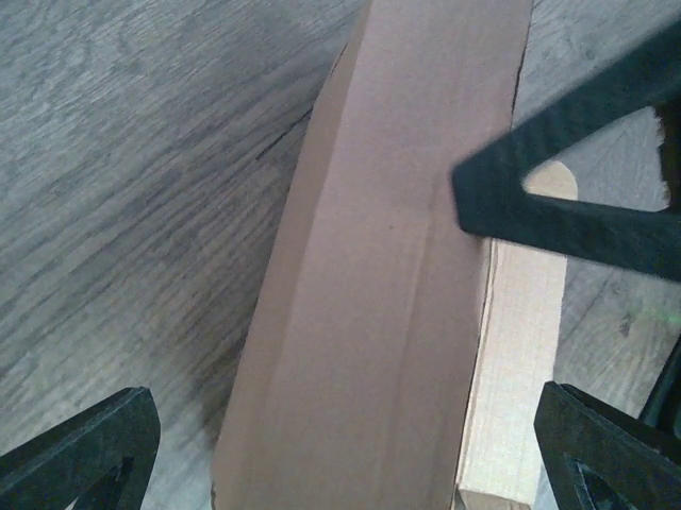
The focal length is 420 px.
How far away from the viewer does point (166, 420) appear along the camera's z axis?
0.637ft

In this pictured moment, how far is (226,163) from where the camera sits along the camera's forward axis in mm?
220

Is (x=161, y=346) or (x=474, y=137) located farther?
(x=161, y=346)

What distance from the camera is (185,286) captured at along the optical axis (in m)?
0.20

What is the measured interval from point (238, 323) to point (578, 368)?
8.80 inches

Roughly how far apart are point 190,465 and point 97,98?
18.4cm

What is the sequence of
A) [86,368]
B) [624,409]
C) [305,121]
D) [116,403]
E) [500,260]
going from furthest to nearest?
[624,409]
[500,260]
[305,121]
[86,368]
[116,403]

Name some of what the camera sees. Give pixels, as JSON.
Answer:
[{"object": "brown panel", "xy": [383, 276]}]

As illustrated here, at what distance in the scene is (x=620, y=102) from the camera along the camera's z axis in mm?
68

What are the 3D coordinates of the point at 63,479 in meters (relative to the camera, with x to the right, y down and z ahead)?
(-0.044, 0.035, 0.065)

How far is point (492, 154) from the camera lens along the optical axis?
0.269 ft

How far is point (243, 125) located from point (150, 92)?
1.91 inches

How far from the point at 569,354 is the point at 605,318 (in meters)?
0.04

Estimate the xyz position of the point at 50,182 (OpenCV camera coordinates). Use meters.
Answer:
(-0.138, -0.036, 0.193)

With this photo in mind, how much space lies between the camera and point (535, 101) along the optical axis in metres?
0.30

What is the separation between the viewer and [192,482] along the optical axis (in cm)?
19.4

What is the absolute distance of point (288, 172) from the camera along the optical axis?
231 millimetres
